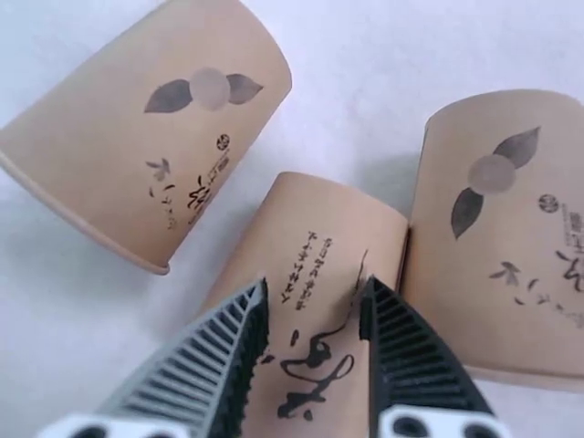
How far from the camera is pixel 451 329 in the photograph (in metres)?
0.111

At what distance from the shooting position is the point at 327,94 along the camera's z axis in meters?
0.156

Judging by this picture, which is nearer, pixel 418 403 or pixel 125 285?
pixel 418 403

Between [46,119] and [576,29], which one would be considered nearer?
[46,119]

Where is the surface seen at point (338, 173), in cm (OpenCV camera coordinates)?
(2.1, -1.5, 15.7)

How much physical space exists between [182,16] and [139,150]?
0.038 metres

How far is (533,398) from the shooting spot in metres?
0.162

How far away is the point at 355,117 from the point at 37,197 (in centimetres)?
10.7

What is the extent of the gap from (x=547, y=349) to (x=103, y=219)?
4.41 inches

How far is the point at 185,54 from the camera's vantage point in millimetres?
108

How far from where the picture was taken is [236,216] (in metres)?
0.159

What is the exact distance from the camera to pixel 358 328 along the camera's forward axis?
0.113m

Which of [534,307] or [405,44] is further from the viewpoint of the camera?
[405,44]

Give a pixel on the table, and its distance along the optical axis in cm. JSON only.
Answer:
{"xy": [438, 46], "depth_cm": 15.3}

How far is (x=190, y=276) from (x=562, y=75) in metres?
0.158

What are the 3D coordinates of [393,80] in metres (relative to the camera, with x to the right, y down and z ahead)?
(0.041, -0.049, 0.154)

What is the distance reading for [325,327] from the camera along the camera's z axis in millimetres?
113

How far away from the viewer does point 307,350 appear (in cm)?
11.2
